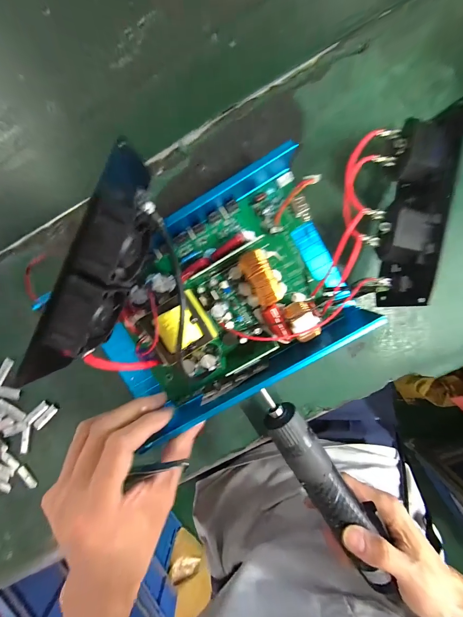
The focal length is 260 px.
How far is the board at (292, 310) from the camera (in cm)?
19.9
